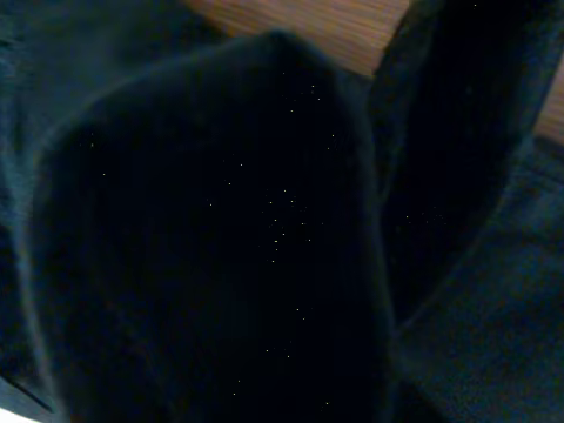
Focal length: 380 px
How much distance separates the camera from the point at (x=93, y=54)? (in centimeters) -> 18.6 centimeters
